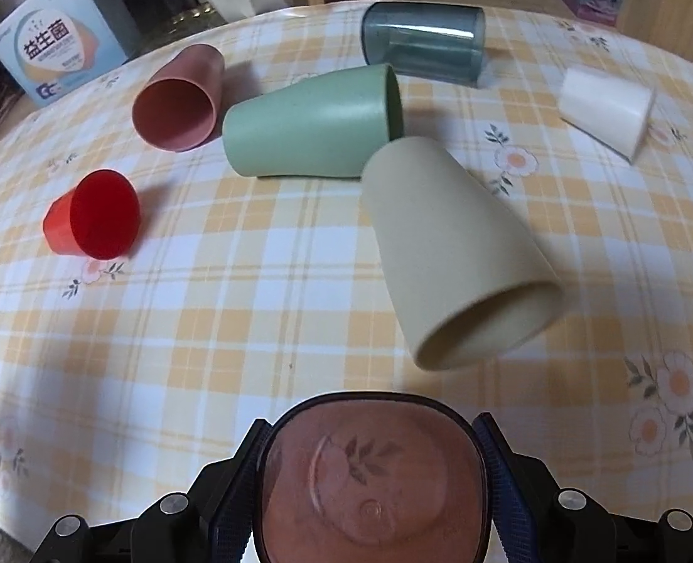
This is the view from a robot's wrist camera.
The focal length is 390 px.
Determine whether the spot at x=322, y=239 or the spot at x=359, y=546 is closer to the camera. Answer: The spot at x=359, y=546.
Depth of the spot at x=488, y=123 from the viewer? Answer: Around 26.0 cm.
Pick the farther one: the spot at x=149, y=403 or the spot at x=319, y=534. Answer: The spot at x=149, y=403.
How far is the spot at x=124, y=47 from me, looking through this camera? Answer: Around 49.6 cm.
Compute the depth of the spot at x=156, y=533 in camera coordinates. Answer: Around 5.7 cm.
